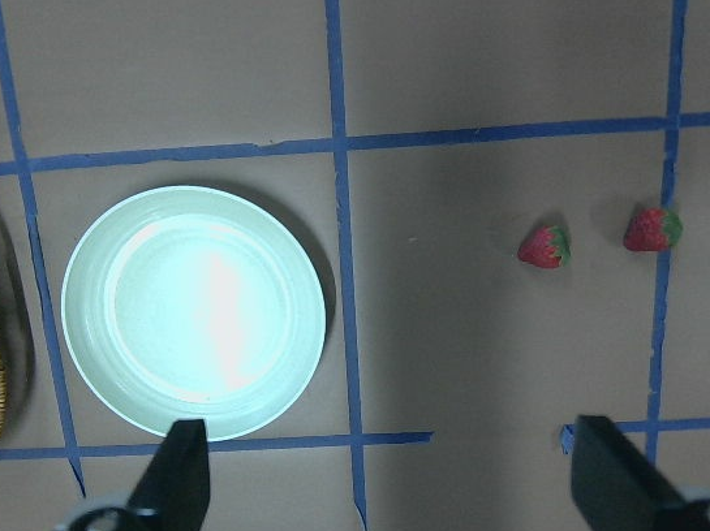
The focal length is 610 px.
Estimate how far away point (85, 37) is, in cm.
42.8
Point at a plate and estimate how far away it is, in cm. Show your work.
Pixel: (194, 313)
Endpoints: (63, 296), (325, 327)
Size in the image = √((325 − 63)² + (327 − 296)²) = 264 px
Physical size ≈ 19.7 cm
Depth = focal length × physical size / size in the image = 610 × 19.7 / 264 = 45.5 cm
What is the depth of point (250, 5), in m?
0.42
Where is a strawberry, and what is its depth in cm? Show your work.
Pixel: (545, 249)
Endpoints: (520, 247), (568, 247)
Size in the image = 568 − 520 = 48 px
Physical size ≈ 3.3 cm
Depth = focal length × physical size / size in the image = 610 × 3.3 / 48 = 41.9 cm
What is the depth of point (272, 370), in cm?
47.5
